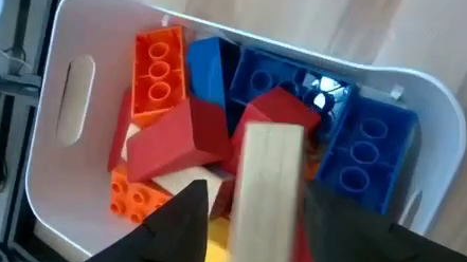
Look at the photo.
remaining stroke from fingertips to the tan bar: 2 centimetres.
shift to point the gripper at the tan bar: Right: 1 centimetre, then down: 2 centimetres.
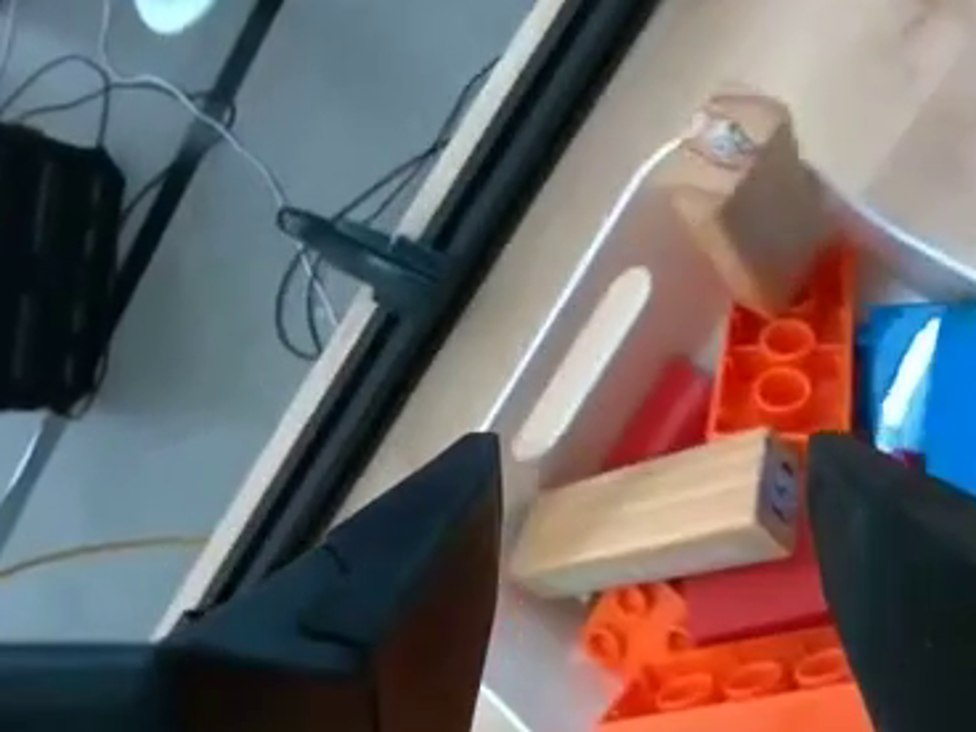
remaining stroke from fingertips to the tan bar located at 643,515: 8 centimetres.
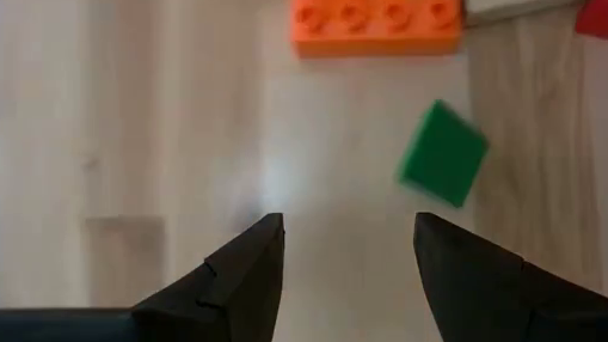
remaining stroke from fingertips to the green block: 4 centimetres.
